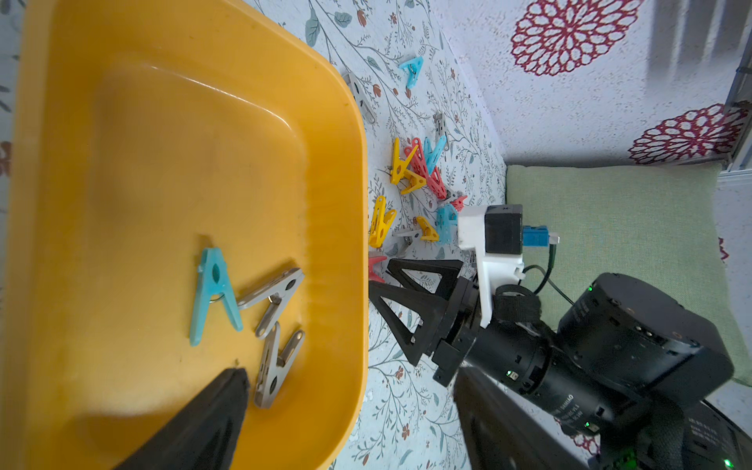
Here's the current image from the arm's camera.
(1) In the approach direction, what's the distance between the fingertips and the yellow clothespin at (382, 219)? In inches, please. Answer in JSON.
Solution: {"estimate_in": 8}
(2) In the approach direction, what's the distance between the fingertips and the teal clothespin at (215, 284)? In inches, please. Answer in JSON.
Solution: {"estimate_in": 3}
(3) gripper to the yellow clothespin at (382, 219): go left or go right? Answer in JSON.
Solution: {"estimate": "right"}
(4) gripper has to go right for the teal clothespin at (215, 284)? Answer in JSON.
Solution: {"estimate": false}
